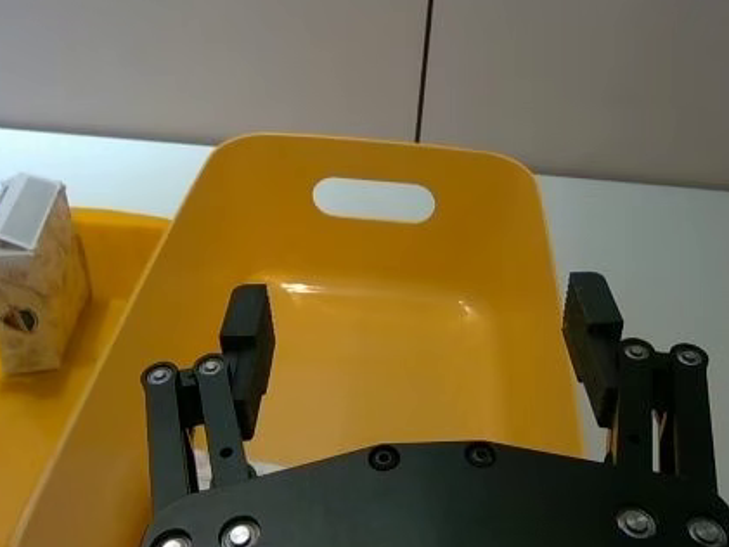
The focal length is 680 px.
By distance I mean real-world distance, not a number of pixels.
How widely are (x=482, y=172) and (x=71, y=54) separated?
363 mm

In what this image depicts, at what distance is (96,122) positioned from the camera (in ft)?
1.978

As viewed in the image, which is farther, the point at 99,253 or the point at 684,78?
the point at 684,78

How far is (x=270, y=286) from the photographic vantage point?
0.485 metres

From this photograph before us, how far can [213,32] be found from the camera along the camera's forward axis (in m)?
0.526

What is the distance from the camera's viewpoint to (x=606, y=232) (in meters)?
0.525

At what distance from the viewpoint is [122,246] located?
441 millimetres

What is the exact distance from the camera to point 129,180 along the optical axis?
57.2 cm

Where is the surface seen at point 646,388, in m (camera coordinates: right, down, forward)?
(0.062, 0.025, 0.147)

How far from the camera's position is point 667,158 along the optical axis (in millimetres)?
547

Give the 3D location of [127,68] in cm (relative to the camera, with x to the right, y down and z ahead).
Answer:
(-19.6, -17.0, 56.0)

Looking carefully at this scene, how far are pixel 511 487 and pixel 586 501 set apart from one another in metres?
0.012

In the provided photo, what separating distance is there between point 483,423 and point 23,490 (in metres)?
0.253

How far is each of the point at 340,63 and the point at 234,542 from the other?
46.8 cm

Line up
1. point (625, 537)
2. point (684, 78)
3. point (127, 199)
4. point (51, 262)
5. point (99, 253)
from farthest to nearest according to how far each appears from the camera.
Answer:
point (127, 199) → point (684, 78) → point (99, 253) → point (51, 262) → point (625, 537)

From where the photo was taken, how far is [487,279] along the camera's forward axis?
1.495 feet

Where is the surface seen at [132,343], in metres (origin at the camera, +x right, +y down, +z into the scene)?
(-0.105, 0.031, 0.314)

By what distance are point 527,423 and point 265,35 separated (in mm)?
351

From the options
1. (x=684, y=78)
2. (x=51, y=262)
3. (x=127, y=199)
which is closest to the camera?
(x=51, y=262)

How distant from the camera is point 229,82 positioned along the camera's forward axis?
557 millimetres

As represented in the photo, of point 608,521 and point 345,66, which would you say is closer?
point 608,521

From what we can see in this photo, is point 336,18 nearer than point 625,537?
No

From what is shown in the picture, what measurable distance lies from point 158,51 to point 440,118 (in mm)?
235
